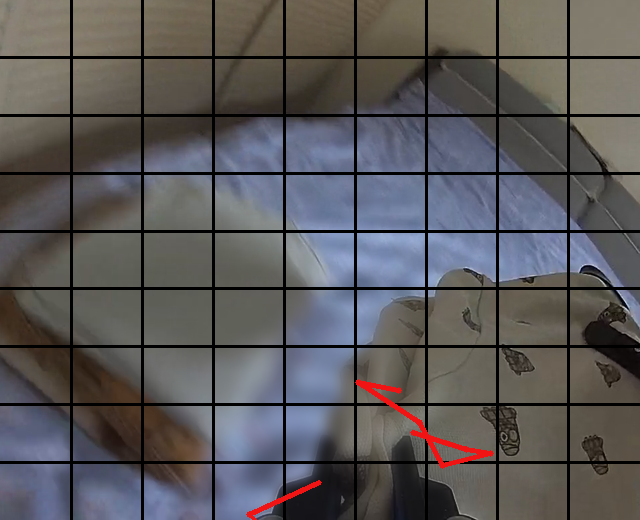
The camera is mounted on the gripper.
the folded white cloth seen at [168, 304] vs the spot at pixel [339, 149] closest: the folded white cloth seen at [168, 304]
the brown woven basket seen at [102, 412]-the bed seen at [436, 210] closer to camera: the brown woven basket
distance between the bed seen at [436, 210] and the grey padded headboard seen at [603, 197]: 1.331m
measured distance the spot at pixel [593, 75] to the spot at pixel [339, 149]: 1.688m
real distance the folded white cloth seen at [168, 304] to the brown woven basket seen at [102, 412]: 0.084m
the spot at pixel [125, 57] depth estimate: 0.890m
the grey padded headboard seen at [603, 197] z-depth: 1.593m
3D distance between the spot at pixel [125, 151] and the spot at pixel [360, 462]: 1.310m
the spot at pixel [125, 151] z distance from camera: 1.178m
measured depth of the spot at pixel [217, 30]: 1.118m
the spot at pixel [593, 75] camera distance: 1.589m
